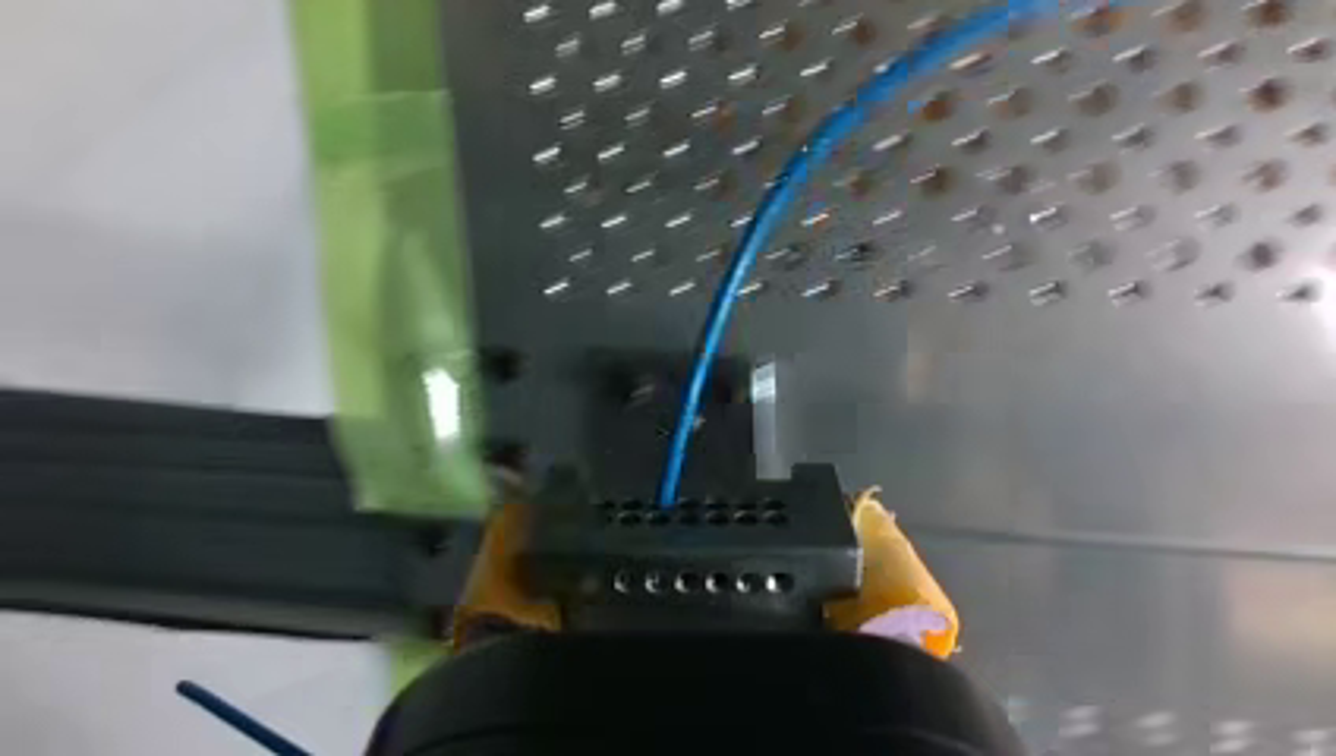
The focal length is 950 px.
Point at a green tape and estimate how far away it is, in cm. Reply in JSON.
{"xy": [392, 316], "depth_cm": 30.4}
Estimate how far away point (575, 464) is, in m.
0.300
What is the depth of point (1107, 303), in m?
0.254
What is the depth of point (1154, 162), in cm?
24.5
